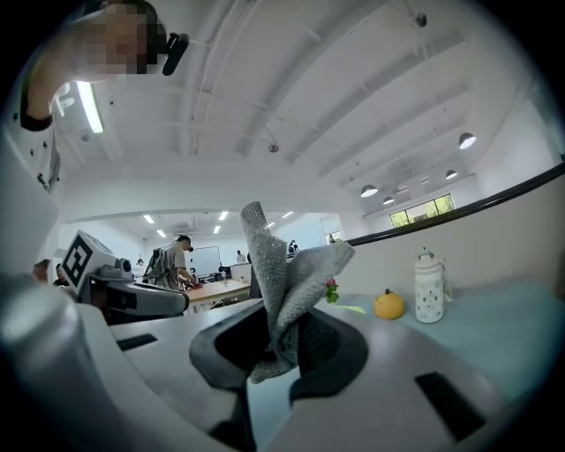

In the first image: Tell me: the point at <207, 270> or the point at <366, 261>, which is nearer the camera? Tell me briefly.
I'd say the point at <366, 261>.
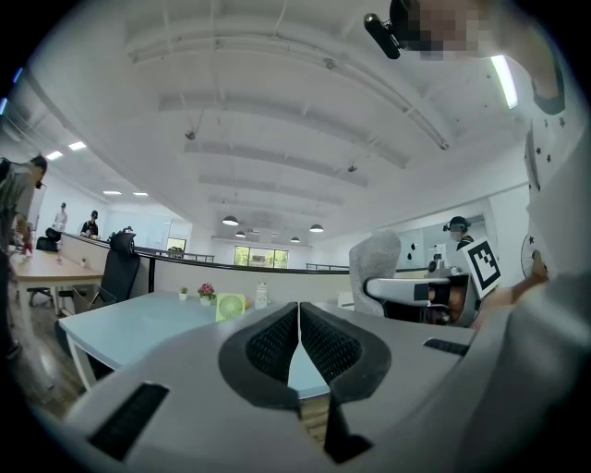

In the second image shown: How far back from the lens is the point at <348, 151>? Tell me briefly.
About 2.95 m from the camera.
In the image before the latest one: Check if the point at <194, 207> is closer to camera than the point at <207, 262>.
yes
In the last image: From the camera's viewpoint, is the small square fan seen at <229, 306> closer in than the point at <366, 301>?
no
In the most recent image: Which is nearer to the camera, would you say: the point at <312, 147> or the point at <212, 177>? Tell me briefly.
I'd say the point at <312, 147>.
